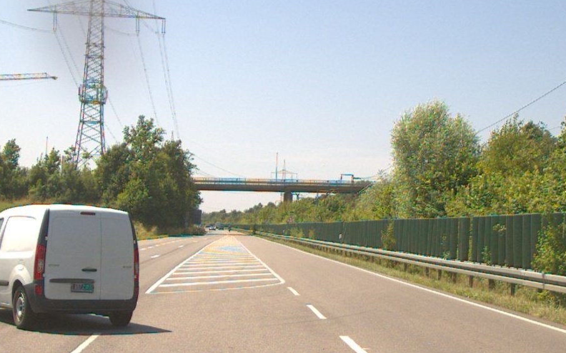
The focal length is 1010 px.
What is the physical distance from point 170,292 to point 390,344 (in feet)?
35.1

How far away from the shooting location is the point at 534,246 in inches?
877

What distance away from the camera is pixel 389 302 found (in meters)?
21.3

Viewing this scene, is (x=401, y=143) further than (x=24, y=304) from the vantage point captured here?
Yes

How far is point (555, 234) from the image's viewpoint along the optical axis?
2020 cm

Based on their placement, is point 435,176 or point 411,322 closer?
point 411,322

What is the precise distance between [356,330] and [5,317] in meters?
5.80

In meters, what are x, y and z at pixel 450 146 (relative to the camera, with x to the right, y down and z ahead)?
(7.82, -1.34, 47.40)

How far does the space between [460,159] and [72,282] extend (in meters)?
34.0

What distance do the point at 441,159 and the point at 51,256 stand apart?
33.9 m

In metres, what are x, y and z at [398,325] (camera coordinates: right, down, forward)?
(1.88, 2.30, 16.32)

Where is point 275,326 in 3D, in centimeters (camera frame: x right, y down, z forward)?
(-11, 225, 1577)

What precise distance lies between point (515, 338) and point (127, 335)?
560 cm

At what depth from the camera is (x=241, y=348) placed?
12787 millimetres

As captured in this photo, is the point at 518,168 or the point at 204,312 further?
the point at 518,168

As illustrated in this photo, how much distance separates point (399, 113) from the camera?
48821mm

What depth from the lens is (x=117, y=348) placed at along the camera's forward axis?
12559 mm

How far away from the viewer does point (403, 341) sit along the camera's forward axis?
1382 centimetres

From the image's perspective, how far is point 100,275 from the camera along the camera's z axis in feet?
47.4

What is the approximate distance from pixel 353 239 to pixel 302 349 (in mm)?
39928

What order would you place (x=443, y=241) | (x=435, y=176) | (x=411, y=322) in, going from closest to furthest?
(x=411, y=322) < (x=443, y=241) < (x=435, y=176)

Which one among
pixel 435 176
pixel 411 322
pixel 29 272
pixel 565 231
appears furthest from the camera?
pixel 435 176

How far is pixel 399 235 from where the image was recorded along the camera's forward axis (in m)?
39.4
